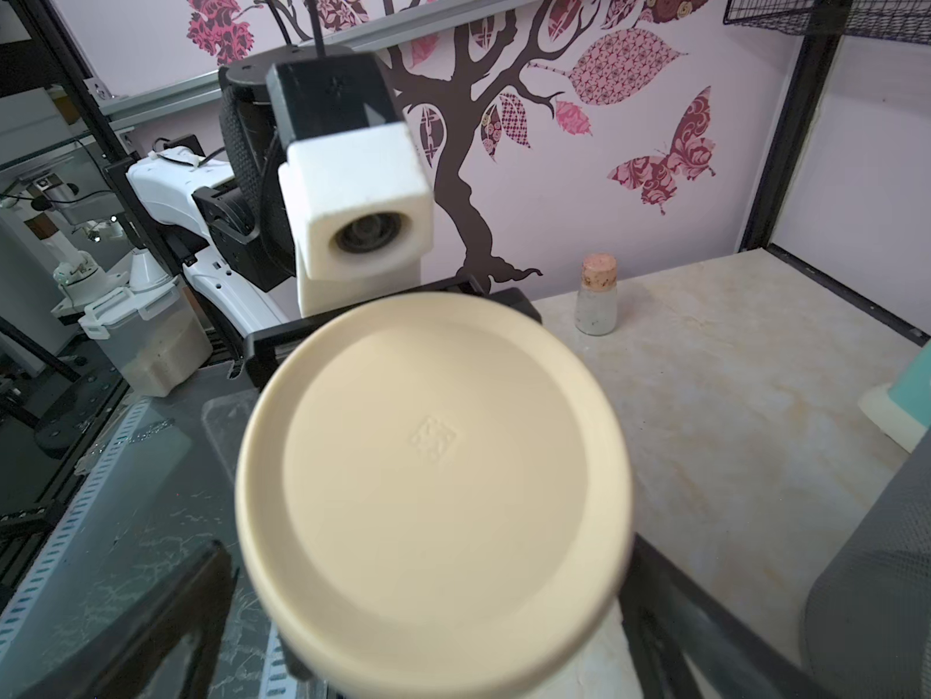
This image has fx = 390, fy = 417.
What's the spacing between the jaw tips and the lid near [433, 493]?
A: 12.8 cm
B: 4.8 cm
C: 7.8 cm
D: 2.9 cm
D
